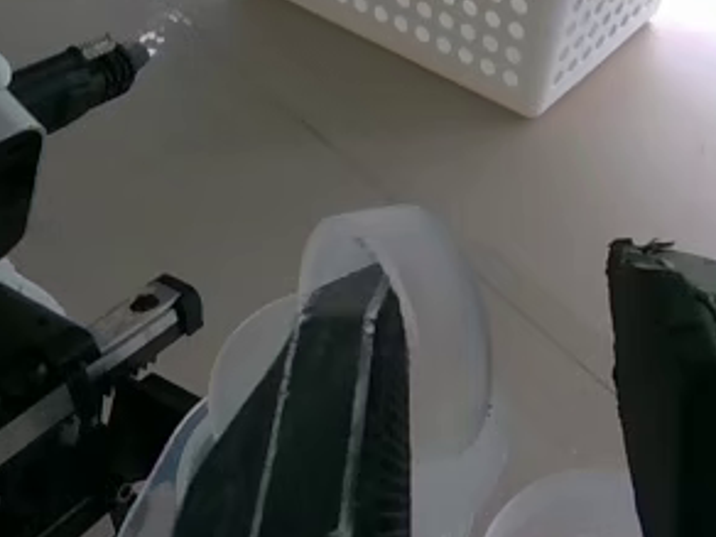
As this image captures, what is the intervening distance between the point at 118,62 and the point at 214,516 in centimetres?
15.6

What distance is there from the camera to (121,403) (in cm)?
21.5

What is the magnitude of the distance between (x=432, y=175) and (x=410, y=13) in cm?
10.0

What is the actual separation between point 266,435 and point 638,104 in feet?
1.692

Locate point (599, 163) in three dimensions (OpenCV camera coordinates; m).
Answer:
(0.130, -0.056, 0.505)

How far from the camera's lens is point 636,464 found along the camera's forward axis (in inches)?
3.29

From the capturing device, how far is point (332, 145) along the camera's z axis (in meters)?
0.500

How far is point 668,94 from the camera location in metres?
0.554

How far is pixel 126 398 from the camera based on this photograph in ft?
0.705

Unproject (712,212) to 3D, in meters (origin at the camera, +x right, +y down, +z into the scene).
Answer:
(0.183, -0.029, 0.483)

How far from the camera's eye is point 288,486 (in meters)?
0.066

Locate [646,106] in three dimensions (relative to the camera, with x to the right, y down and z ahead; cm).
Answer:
(16.8, -9.4, 54.4)

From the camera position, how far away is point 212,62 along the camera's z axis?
543 mm

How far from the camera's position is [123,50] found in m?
0.205

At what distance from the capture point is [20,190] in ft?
0.583

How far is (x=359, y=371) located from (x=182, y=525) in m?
0.018
